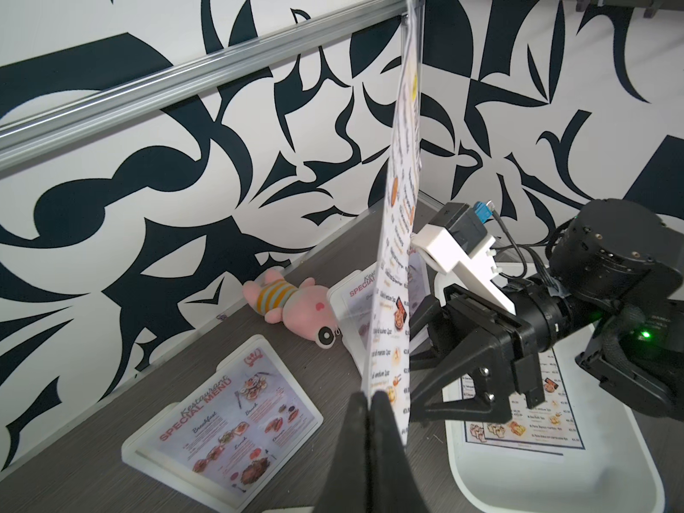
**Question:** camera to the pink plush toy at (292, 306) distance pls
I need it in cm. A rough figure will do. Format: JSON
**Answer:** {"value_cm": 54}

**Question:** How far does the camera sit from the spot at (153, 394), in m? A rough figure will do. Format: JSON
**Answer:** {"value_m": 0.57}

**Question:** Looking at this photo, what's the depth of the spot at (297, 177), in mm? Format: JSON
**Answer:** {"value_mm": 635}

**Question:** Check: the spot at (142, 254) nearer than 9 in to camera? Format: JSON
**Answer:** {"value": false}

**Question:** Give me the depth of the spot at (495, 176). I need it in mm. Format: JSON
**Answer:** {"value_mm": 624}

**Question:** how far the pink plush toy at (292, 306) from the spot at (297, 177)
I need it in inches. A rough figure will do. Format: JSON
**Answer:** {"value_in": 10}

